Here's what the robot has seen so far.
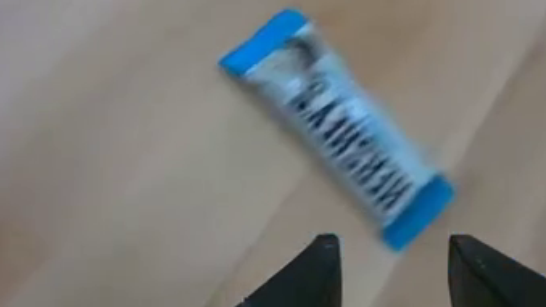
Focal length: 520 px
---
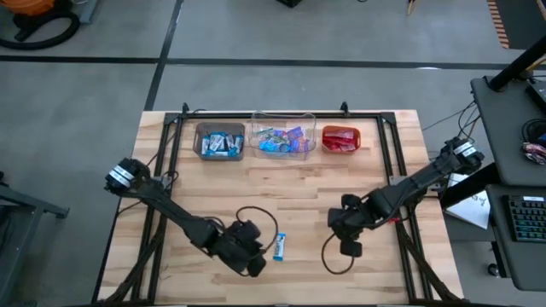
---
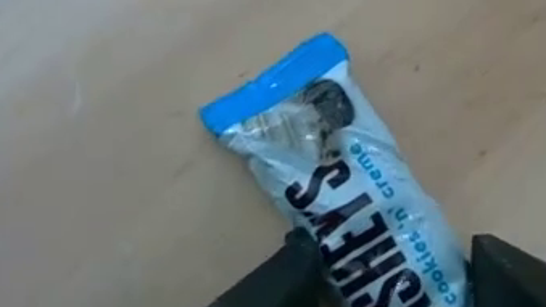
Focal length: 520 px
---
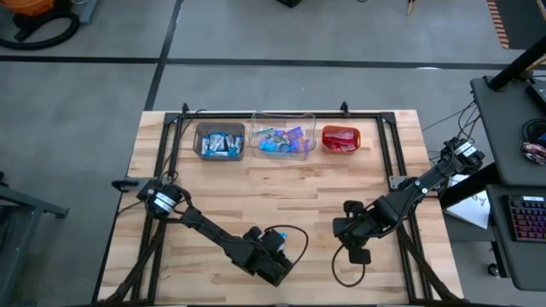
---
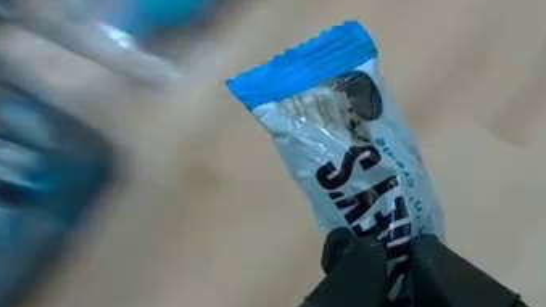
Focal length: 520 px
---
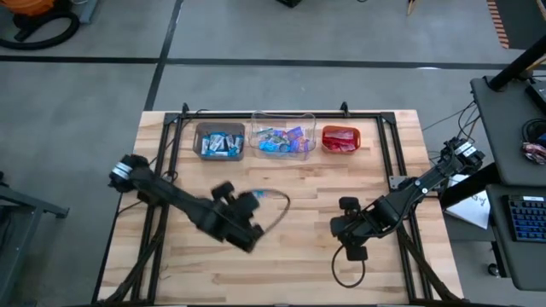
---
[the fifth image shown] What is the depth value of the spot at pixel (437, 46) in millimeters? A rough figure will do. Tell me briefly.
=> Looks like 304 mm.
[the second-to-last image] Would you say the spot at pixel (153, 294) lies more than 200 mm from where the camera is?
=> Yes
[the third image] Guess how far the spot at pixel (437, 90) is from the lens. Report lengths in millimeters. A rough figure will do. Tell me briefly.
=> Maybe 114 mm.
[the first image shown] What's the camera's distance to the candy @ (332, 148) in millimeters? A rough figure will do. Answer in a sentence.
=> The depth is 177 mm.
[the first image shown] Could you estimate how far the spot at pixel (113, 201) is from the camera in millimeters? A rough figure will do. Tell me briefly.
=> Somewhere near 163 mm.
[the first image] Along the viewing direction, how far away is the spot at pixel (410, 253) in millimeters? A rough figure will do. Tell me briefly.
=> Estimated at 184 mm.
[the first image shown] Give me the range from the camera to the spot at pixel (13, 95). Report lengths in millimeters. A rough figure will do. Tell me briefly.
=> 163 mm, roughly.
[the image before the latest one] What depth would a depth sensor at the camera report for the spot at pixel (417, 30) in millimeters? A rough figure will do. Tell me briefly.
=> Roughly 312 mm.
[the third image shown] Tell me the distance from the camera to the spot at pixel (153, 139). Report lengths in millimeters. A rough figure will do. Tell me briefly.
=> 112 mm, roughly.
